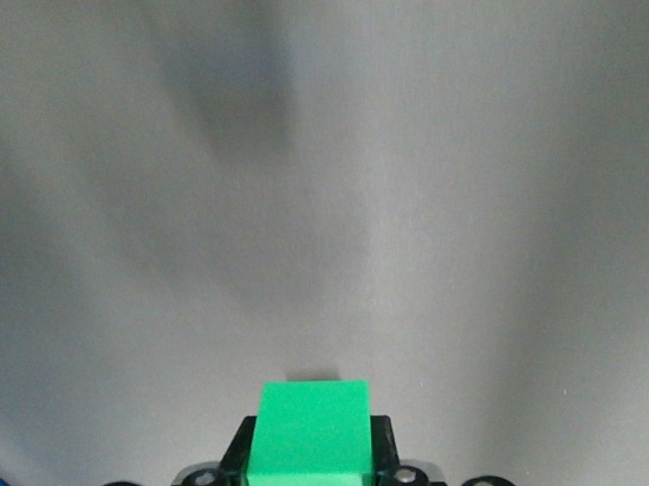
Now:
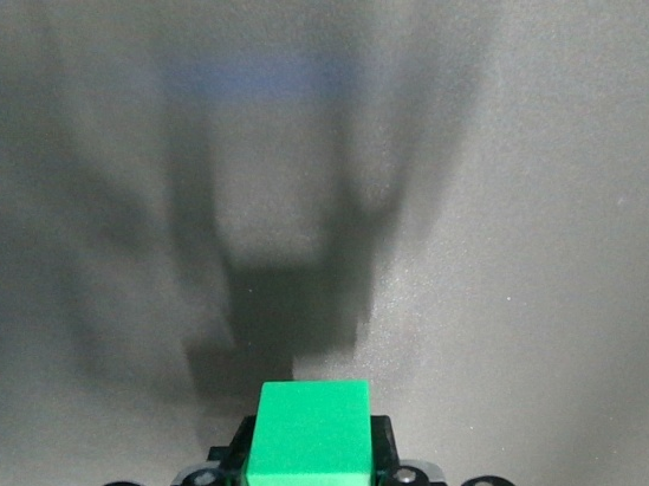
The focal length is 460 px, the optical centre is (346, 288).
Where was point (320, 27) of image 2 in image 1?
[300, 315]
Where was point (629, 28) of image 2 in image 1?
[429, 291]
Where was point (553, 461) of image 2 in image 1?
[481, 450]
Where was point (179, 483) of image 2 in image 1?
on the gripper
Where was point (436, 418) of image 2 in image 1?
[404, 439]
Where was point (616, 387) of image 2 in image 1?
[498, 411]
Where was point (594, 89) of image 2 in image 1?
[424, 310]
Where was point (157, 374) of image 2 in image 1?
hidden
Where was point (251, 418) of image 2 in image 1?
on the gripper
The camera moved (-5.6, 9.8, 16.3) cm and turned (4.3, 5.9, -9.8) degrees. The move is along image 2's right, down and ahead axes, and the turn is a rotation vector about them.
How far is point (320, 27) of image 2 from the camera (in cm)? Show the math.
Match in image 1: (300, 315)
Lens distortion: small
Corrected for the turn = (300, 315) rotated by (-4.3, -5.9, 9.8) degrees = (244, 338)
Parallax in y = 338 - 27 = 311 px
Pixels from centre = 338 - 288 = 50 px
Depth = (focal length × move down - pixels from centre × move ahead) / parallax = (460 × 9.8 - 50 × 16.3) / 311 = (4508 - 815) / 311 = 3693 / 311 = 11.9 cm
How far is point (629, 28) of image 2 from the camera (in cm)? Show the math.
Match in image 1: (429, 291)
Lens distortion: small
Corrected for the turn = (429, 291) rotated by (-4.3, -5.9, 9.8) degrees = (377, 335)
Parallax in y = 335 - 28 = 307 px
Pixels from centre = 335 - 288 = 47 px
Depth = (focal length × move down - pixels from centre × move ahead) / parallax = (460 × 9.8 - 47 × 16.3) / 307 = (4508 - 766.1) / 307 = 3741.9 / 307 = 12.2 cm
